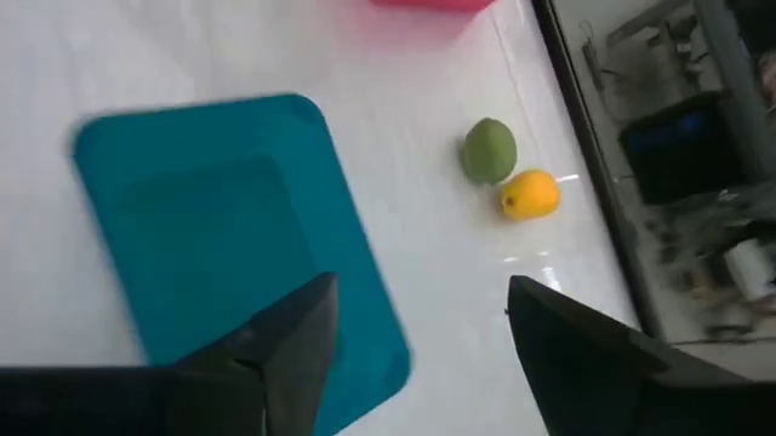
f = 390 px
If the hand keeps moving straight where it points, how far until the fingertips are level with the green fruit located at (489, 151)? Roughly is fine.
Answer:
roughly 263 millimeters
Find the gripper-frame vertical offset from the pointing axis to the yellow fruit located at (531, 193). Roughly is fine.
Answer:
49 millimeters down
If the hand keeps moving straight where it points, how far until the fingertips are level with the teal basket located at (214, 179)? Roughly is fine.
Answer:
roughly 157 millimeters
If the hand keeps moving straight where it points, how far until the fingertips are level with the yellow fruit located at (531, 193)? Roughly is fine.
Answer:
roughly 256 millimeters
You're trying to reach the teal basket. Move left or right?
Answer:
left
